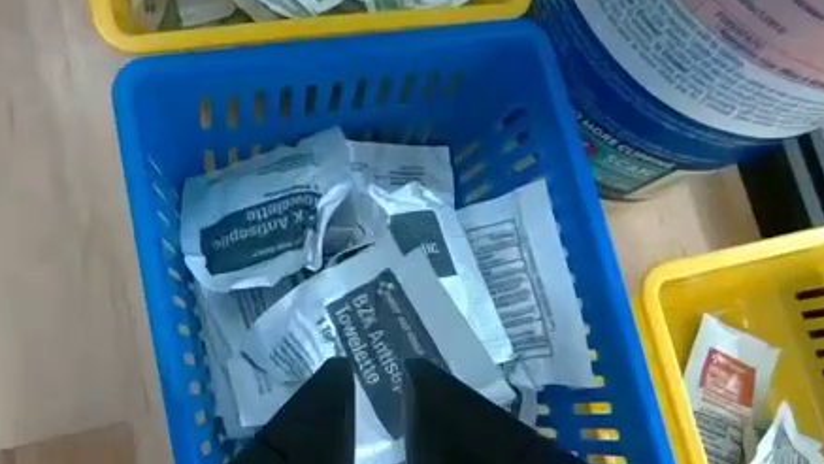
**Starting from the centre of the picture, which direction leads away from the white tub seen at column 768, row 31, left or right?**
left

**After exchanging the two side halves of this picture, would the left half contain the part of the white tub seen at column 768, row 31?**
yes

